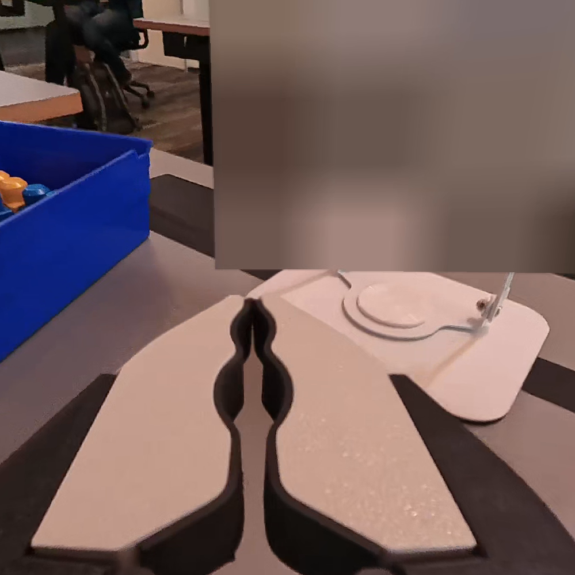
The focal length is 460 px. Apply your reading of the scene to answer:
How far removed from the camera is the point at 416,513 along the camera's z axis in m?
0.07

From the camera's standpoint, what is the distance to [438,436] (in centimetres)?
8.2

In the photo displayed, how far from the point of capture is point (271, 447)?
0.252 ft

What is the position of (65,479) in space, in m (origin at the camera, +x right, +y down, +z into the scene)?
(-0.035, 0.031, 0.068)

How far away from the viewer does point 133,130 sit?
340.3 cm

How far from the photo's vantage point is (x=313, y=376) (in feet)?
0.31

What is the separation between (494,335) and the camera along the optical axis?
391 millimetres

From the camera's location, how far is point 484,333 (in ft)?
1.29

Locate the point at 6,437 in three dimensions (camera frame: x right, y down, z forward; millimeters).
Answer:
(-181, 98, 275)

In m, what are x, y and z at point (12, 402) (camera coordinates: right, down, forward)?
(-0.192, 0.081, 0.300)

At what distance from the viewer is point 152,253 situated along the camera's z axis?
0.48 meters

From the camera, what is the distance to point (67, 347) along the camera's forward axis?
1.155ft
